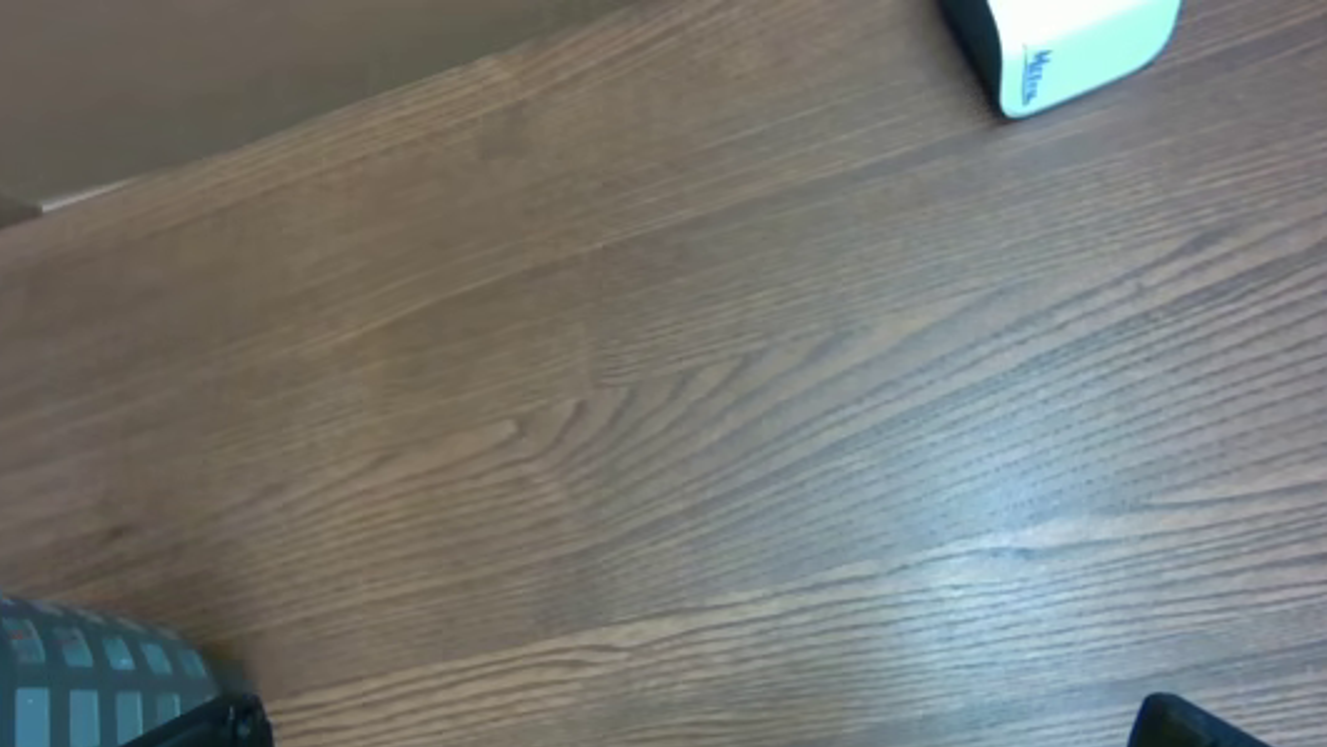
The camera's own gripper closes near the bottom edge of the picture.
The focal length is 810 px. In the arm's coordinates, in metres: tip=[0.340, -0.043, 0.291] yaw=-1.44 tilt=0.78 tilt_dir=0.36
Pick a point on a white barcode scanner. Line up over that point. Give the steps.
White barcode scanner: at (1050, 48)
Where the gripper would land: (821, 713)
Offset right in the image ≈ 0.125 m
Offset up in the image ≈ 0.308 m
Image right, in the arm's axes = (cos(yaw), sin(yaw)) = (cos(-1.44), sin(-1.44)) = (0.130, -0.991)
Image up, in the arm's axes = (-sin(yaw), cos(yaw)) = (0.991, 0.130)
Move = offset right · image right + offset up · image up = 0.125 · (0.130, -0.991) + 0.308 · (0.991, 0.130) = (0.321, -0.084) m
New position = tip + move = (0.340, -0.043) + (0.321, -0.084) = (0.661, -0.127) m
Distance to move = √(0.321² + (-0.084)²) = 0.332 m
Lined up already (within 0.02 m)? 0.332 ≥ 0.02, so no
